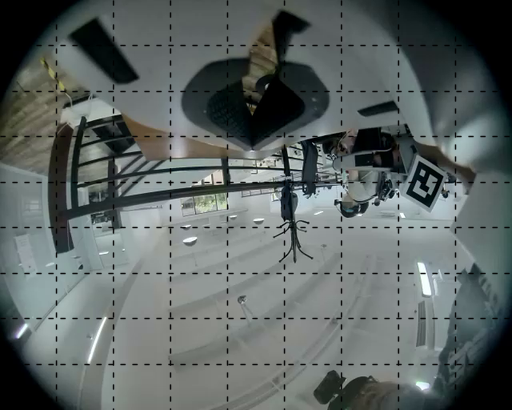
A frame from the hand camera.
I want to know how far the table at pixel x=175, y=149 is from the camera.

Estimated at 63 cm.

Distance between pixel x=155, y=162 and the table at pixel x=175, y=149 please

177 cm or so.

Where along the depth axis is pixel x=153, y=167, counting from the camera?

It's about 172 cm away.

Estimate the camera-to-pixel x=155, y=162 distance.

174 cm or so.

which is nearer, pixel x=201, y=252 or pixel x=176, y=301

pixel x=176, y=301

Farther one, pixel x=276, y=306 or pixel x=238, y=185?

Pixel x=276, y=306 sits farther back.

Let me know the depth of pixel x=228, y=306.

That's 255 cm.

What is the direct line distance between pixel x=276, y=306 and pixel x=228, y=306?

My estimate is 124 cm.

